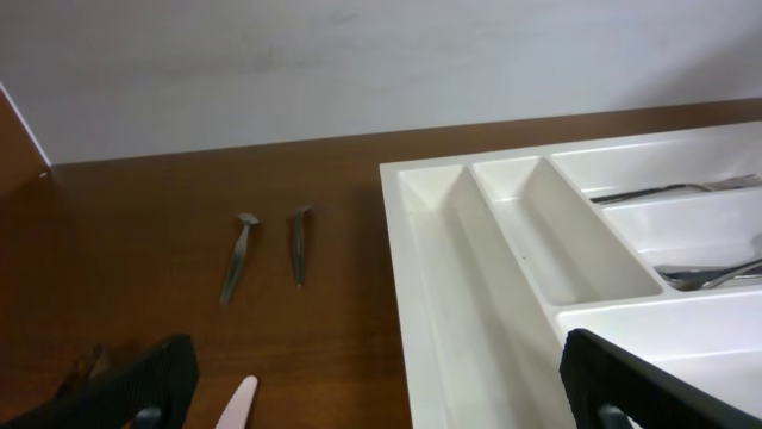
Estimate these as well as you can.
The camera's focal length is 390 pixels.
The lateral correction needed for the white tray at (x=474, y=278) is to the right.
To bring the tool in line with the metal spoon at (x=247, y=218), nudge it left.
Only counting the approach direction, the white tray is forward of the fingertip plane by 21.6 centimeters.
Ignoring sideways offset, the metal spoon at (x=247, y=218) is ahead of the fingertips along the approach axis by 31.9 centimeters.
